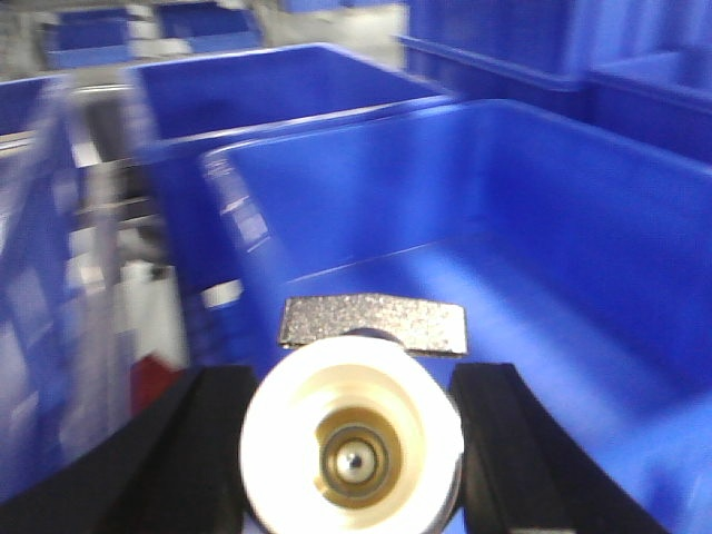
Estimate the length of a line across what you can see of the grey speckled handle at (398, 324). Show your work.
Physical size ≈ 3.8 cm
Opposite edges: (281, 318), (466, 328)
Size in the image = sqrt((466 - 281)^2 + (328 - 318)^2) = 185 px
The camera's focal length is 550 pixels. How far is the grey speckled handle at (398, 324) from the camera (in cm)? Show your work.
Distance from the camera = focal length * physical size / size in the image = 550 * 3.8 / 185 = 11.3 cm
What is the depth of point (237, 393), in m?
0.099
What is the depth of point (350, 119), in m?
0.571
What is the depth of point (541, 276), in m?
0.574
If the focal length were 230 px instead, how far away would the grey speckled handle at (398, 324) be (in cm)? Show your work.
Distance from the camera = focal length * physical size / size in the image = 230 * 3.8 / 185 = 4.7 cm
